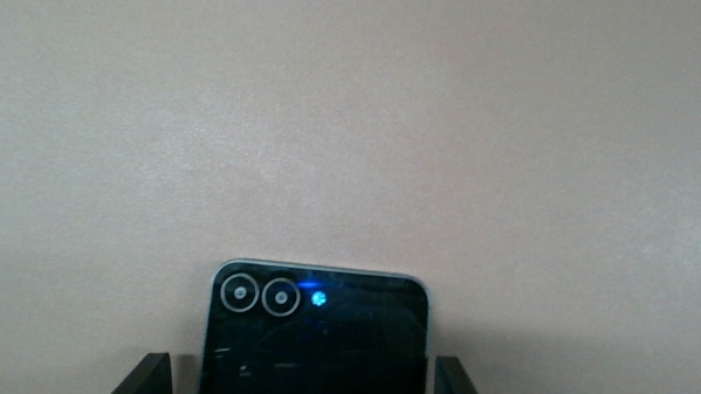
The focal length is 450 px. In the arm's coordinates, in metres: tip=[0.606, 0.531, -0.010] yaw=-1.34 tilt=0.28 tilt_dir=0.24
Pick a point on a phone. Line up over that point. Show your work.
Phone: at (313, 382)
Going straight down, the gripper lands at: (307, 367)
Gap right in the image ≈ 0.003 m
Gap up in the image ≈ -0.002 m
Image right, in the arm's axes = (cos(yaw), sin(yaw)) = (cos(-1.34), sin(-1.34)) = (0.229, -0.973)
Image up, in the arm's axes = (-sin(yaw), cos(yaw)) = (0.973, 0.229)
Move = gap right × image right + gap up × image up = 0.003 × (0.229, -0.973) + (-0.002) × (0.973, 0.229) = (-0.001, -0.003) m
Goal = tip + move = (0.606, 0.531) + (-0.001, -0.003) = (0.605, 0.528) m
Length of the move = √((-0.001)² + (-0.003)²) = 0.003 m
Already lined up (within 0.02 m)? 0.003 < 0.02, so yes
